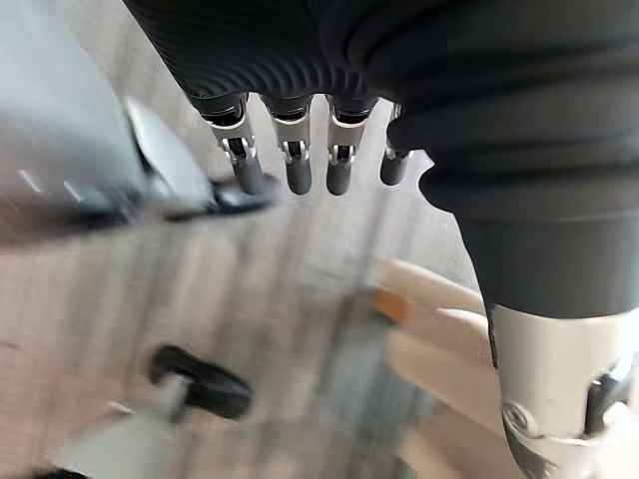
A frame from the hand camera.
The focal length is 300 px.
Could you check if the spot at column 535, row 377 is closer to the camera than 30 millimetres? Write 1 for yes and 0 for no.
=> 0
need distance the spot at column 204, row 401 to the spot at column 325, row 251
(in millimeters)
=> ~324 millimetres
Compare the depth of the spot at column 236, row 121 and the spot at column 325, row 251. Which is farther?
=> the spot at column 325, row 251
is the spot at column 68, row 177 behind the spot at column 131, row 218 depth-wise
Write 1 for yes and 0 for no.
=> 0
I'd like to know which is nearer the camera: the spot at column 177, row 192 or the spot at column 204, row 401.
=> the spot at column 177, row 192
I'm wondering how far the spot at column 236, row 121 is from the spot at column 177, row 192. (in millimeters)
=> ~186 millimetres
